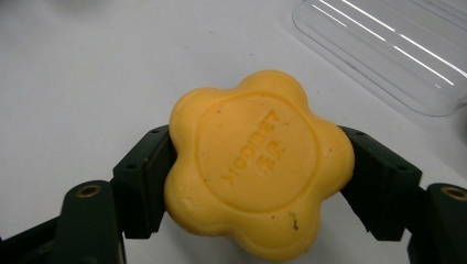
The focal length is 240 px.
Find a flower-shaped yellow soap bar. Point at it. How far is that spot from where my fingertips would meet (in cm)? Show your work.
Where the fingertips would meet: pixel (252, 145), depth ≈ 11.2 cm
Flower-shaped yellow soap bar: pixel (264, 162), depth ≈ 6.8 cm
Forward = object depth - fingertip depth = 6.8 - 11.2 = -4.4 cm
Right of the fingertips ≈ 0.0 cm
Down from the fingertips ≈ 0.2 cm
Straight-line distance = sqrt(forward^2 + right^2 + down^2) = sqrt((-4.4)^2 + 0.0^2 + 0.2^2) = 4.4 cm
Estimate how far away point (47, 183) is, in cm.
13.7
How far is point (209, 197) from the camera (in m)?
0.067
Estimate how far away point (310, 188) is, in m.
0.067
